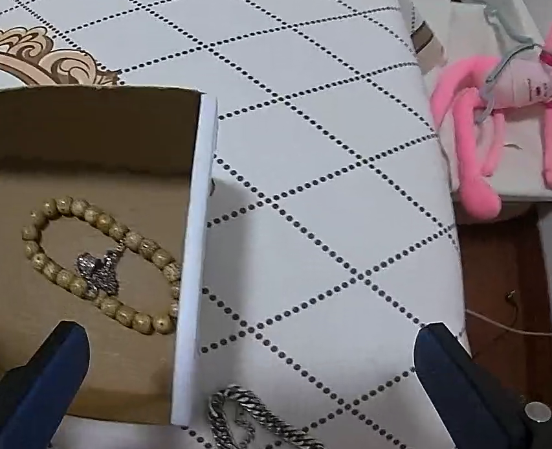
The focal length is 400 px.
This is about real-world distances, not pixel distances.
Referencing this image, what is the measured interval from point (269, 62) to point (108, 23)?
0.390ft

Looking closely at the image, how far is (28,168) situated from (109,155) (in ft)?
0.177

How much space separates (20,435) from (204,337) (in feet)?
0.410

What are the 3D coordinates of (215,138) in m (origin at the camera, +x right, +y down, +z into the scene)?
(-0.022, -0.032, 0.144)

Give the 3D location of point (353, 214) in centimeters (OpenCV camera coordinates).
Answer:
(4.3, -0.5, 21.7)

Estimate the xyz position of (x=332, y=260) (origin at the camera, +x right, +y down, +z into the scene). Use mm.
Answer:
(30, 19, 207)

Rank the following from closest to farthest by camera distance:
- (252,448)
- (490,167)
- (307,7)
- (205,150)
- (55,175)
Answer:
(205,150)
(252,448)
(55,175)
(307,7)
(490,167)

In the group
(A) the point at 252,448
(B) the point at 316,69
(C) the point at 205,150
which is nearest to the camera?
(C) the point at 205,150

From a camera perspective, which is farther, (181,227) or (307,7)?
(307,7)

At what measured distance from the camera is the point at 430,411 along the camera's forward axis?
0.612 feet

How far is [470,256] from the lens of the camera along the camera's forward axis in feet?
2.359

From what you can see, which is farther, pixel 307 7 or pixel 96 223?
pixel 307 7

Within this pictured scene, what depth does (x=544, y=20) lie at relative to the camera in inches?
23.54

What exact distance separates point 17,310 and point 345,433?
17.7 cm

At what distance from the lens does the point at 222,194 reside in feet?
0.687

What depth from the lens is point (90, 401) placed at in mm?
144

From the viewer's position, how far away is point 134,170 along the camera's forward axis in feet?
0.649

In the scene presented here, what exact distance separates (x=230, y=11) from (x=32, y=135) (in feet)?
0.545

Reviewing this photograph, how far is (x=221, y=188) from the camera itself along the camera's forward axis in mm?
211

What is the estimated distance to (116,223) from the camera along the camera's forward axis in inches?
7.32

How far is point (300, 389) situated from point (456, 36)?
709mm

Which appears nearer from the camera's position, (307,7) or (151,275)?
(151,275)

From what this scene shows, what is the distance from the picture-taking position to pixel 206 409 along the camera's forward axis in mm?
173
